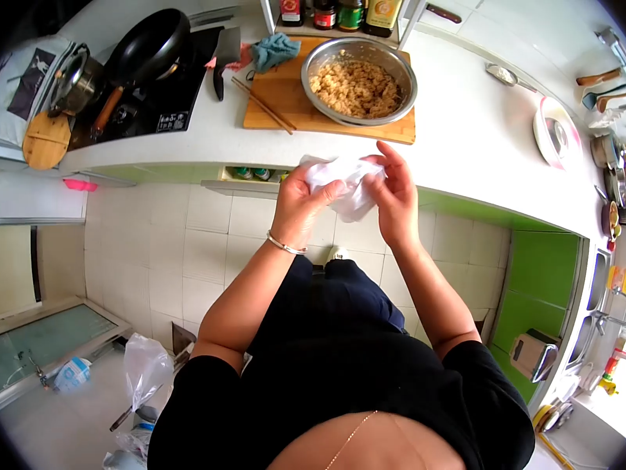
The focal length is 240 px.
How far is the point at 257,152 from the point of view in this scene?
563mm

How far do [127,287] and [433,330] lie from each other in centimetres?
173.8

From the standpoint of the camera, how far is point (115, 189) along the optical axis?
1299mm

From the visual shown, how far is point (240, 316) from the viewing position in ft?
1.01

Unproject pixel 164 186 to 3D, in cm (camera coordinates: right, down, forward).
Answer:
(-93.4, -30.9, 127.6)

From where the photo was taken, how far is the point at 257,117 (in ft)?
1.77

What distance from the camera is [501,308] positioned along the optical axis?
1195 millimetres

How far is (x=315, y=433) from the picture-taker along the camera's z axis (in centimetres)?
13.7

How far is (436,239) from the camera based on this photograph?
130.3 cm

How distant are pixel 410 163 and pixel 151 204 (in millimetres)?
1456

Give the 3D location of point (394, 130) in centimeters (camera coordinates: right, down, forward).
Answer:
(20.1, -26.2, 53.4)

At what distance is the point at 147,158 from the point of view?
614 millimetres

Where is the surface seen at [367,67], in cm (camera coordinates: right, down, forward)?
(13.8, -43.3, 49.9)

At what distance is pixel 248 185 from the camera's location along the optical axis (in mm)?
688
